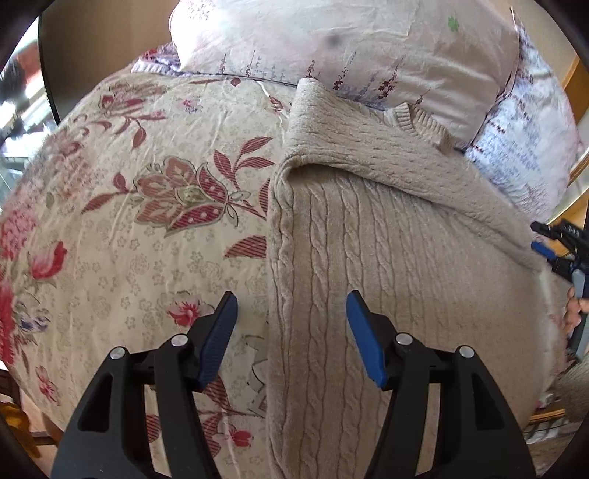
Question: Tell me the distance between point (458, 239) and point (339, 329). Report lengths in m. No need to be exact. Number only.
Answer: 0.17

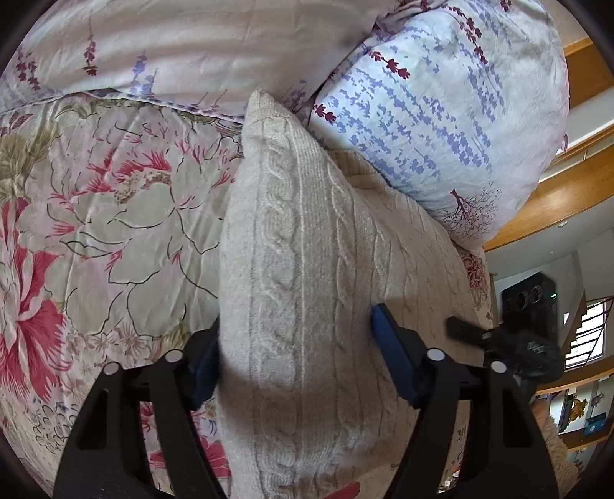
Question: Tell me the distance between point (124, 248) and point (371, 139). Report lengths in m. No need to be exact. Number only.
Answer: 0.18

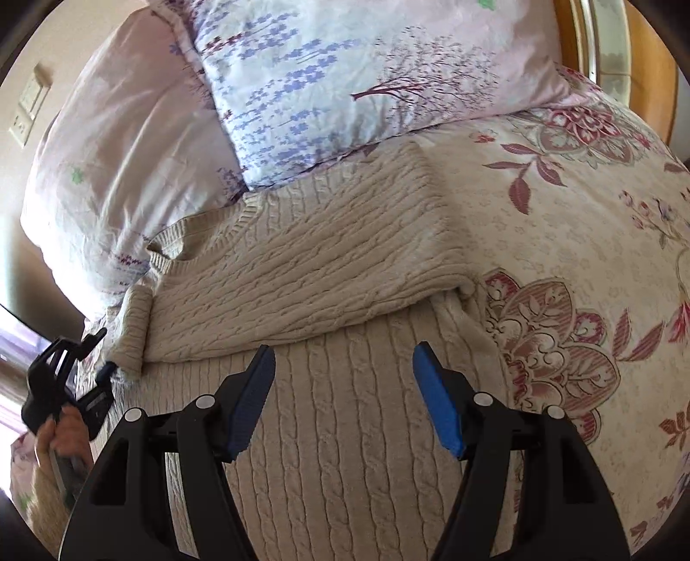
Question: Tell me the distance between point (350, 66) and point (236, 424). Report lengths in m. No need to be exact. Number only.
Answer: 0.25

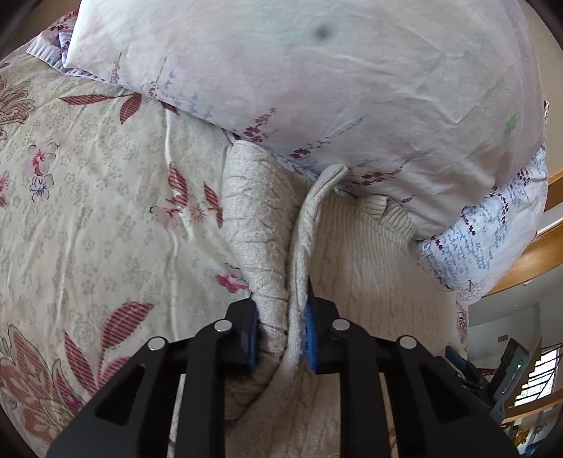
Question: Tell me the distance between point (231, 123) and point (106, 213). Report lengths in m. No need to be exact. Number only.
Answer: 0.10

